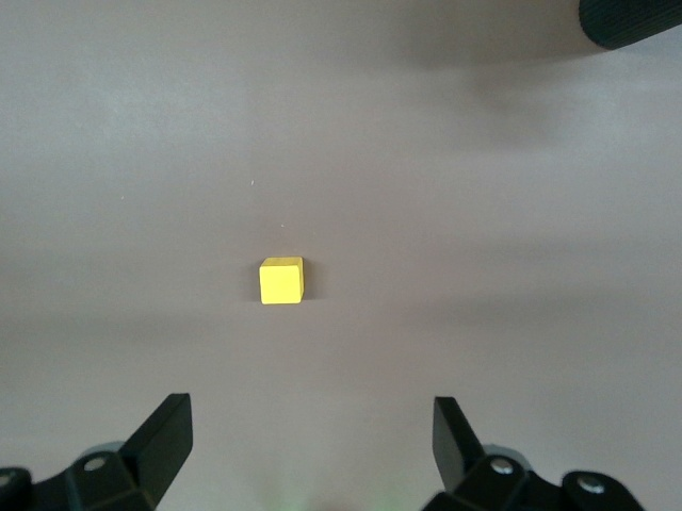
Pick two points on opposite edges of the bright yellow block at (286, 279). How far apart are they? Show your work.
Actual size ~ 5.3 cm
Opposite edges: (260, 281), (303, 279)
Size in the image = sqrt((303 - 260)**2 + (281 - 279)**2) = 43 px
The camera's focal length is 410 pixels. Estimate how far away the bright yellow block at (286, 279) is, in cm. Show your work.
Depth = focal length * actual size / size in the image = 410 * 5.3 / 43 = 50.5 cm
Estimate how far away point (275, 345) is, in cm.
58.6
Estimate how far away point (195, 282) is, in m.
0.565
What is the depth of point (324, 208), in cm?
53.9
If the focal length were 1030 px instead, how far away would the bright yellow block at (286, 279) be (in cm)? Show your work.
Depth = focal length * actual size / size in the image = 1030 * 5.3 / 43 = 127.0 cm
